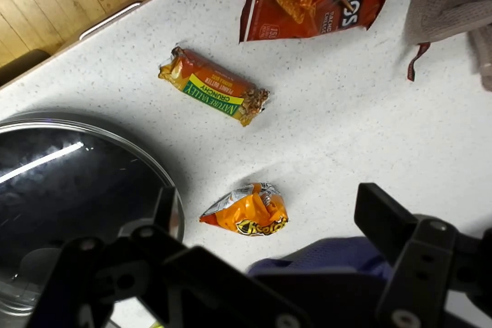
Query: the depth at the orange snack bag at pixel (x=258, y=211) in centimeters? Round it. Write numbers in words.
Result: Forty-two centimetres
Query: Identify the one closer to the camera: the lidded pan at pixel (x=47, y=196) or the granola bar at pixel (x=212, y=86).
Result: The granola bar
Query: What's the physical length of the granola bar at pixel (x=212, y=86) in centimeters? Round it. Write numbers in words.
Result: Twelve centimetres
Query: Is the breadth of the granola bar at pixel (x=212, y=86) smaller than 2 centimetres? Yes or no?
Result: No
Query: Width of the orange snack bag at pixel (x=258, y=211) please. Answer in centimeters. Round it. Write numbers in words.
Result: Seven centimetres
Query: How long would the orange snack bag at pixel (x=258, y=211) be if I held it up to a ruler in centimeters? Round it. Write numbers in words.
Result: Nine centimetres
Query: Guess how far the navy cloth at pixel (x=333, y=252) is from the lens. Answer in centimeters. Round it. Write numbers in words.
Result: Fifty-three centimetres
